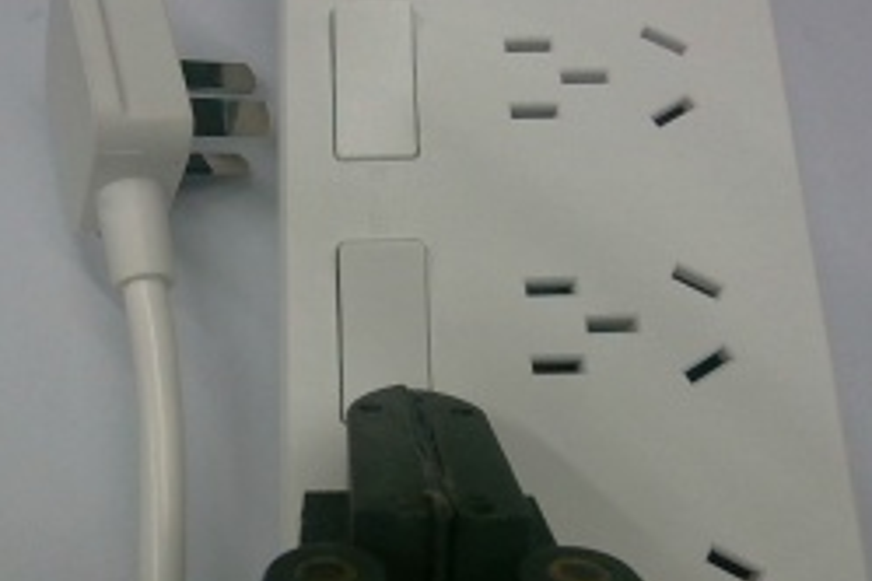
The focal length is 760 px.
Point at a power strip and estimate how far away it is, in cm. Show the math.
Pixel: (551, 253)
Edge pixels: (287, 350), (823, 345)
Span in the image = √((823 - 287)² + (350 - 345)²) = 536 px
Actual span ≈ 8.2 cm
Depth = focal length · actual span / span in the image = 760 · 8.2 / 536 = 11.6 cm
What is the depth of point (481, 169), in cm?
12.5
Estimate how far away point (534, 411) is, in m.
0.114
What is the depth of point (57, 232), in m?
0.152
